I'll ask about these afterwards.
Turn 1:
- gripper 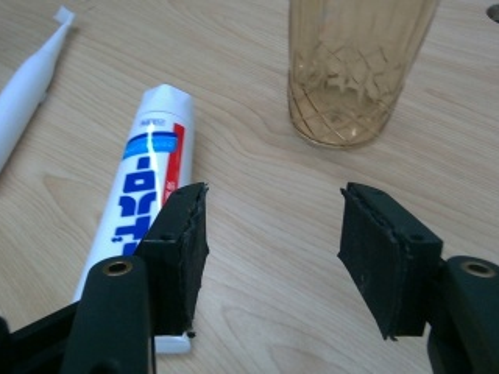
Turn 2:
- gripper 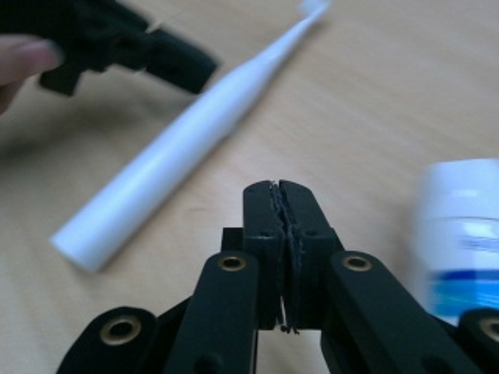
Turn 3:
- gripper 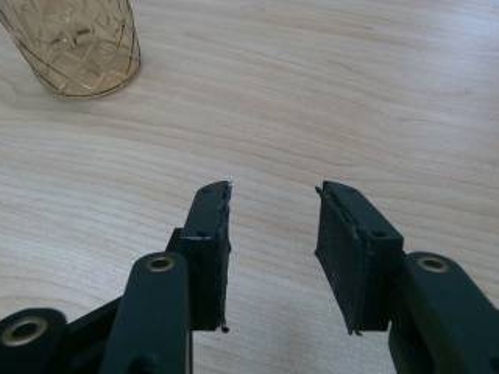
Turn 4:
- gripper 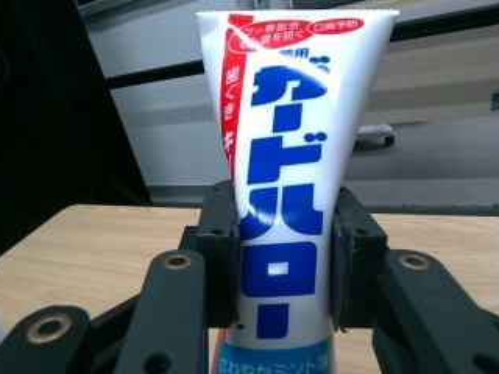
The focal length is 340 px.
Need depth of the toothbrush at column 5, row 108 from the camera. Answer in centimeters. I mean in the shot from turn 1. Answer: ~23.9 cm
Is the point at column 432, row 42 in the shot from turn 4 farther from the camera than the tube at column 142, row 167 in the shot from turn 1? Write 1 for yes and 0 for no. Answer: 1
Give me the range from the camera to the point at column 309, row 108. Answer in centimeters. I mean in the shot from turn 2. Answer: ~19.9 cm
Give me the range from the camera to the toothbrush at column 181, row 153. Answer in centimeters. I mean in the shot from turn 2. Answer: ~16.7 cm
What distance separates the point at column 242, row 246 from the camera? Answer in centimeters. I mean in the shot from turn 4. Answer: ~8.4 cm
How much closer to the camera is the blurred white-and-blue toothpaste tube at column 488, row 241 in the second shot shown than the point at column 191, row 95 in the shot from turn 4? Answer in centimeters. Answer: 129.5 cm
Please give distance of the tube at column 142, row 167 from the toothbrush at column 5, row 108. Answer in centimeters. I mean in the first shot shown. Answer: ~13.8 cm
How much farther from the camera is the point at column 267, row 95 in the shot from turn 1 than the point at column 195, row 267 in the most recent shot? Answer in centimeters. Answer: 20.0 cm
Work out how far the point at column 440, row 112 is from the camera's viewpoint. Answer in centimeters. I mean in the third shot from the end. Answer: ~18.4 cm
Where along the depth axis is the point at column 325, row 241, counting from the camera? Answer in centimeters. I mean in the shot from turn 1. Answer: ~18.8 cm
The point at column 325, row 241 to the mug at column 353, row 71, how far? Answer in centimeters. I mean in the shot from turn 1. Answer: ~9.5 cm
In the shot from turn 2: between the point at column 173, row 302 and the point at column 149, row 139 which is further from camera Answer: the point at column 149, row 139
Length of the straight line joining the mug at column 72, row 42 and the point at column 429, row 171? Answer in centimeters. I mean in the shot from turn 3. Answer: ~21.7 cm
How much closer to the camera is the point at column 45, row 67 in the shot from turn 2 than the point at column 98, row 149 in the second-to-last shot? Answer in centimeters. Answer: 5.1 cm
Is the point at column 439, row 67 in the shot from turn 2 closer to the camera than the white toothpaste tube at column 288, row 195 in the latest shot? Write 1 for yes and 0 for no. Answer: 0
